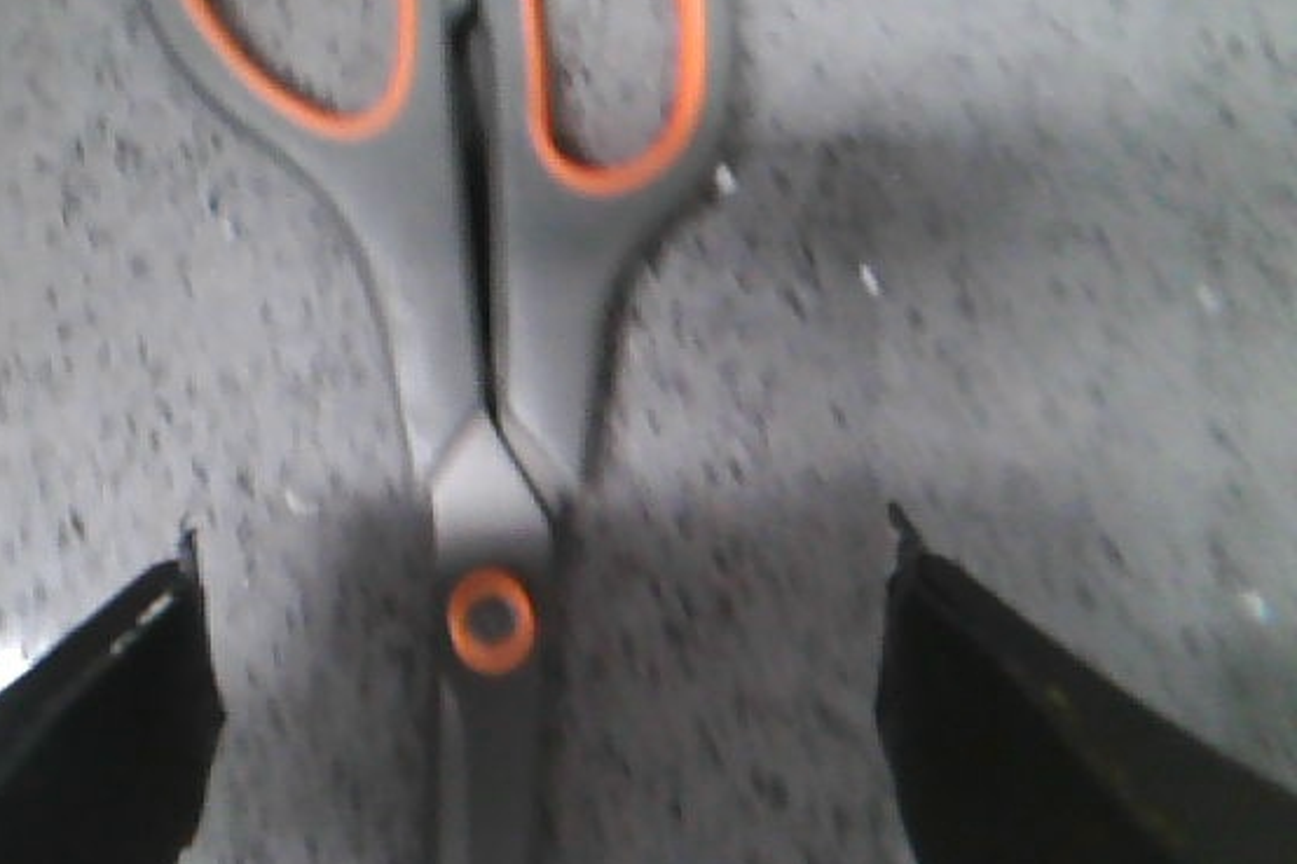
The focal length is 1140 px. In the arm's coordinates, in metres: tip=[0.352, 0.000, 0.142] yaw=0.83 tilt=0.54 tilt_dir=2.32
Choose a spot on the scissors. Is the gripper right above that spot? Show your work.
Scissors: pixel (497, 347)
Going straight down, the gripper lands at: (552, 619)
Offset right in the picture ≈ -0.006 m
Offset up in the picture ≈ 0.035 m
Picture right, in the arm's axes = (cos(yaw), sin(yaw)) = (cos(0.83), sin(0.83)) = (0.675, 0.738)
Picture up, in the arm's axes = (-sin(yaw), cos(yaw)) = (-0.738, 0.675)
Move = offset right × picture right + offset up × picture up = -0.006 × (0.675, 0.738) + 0.035 × (-0.738, 0.675) = (-0.030, 0.019) m
Goal = tip + move = (0.352, 0.000) + (-0.030, 0.019) = (0.322, 0.019) m
Length of the move = √((-0.030)² + 0.019²) = 0.036 m
Lined up (within 0.02 m)? 0.036 ≥ 0.02, so no
